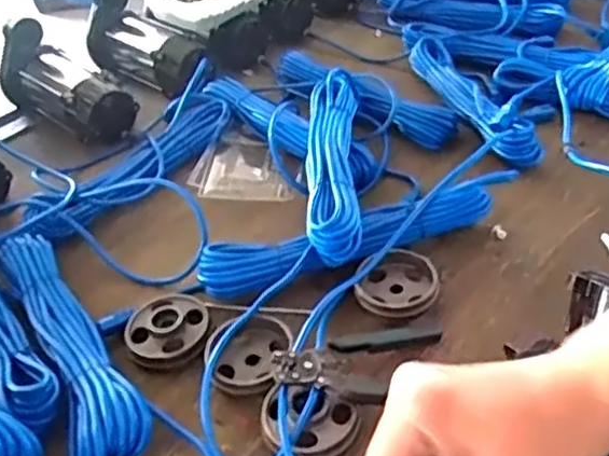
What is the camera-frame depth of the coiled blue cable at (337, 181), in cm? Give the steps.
Opposite edges: (330, 69), (334, 267)
Physical size parallel to the image plane ≈ 25.0 cm
Size in pixels = sqrt((334 - 330)^2 + (267 - 69)^2) = 198 px
Focal length ≈ 710 px
Depth = focal length * physical size / size in pixels = 710 * 25.0 / 198 = 89.6 cm
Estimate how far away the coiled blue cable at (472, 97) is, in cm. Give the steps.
Opposite edges: (415, 40), (539, 163)
Physical size parallel to the image plane ≈ 25.9 cm
Size in pixels = sqrt((539 - 415)^2 + (163 - 40)^2) = 175 px
Depth = focal length * physical size / size in pixels = 710 * 25.9 / 175 = 105.1 cm
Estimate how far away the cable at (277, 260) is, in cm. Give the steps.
Opposite edges: (197, 279), (489, 209)
Physical size parallel to the image plane ≈ 34.6 cm
Size in pixels = sqrt((489 - 197)^2 + (279 - 209)^2) = 300 px
Depth = focal length * physical size / size in pixels = 710 * 34.6 / 300 = 81.9 cm
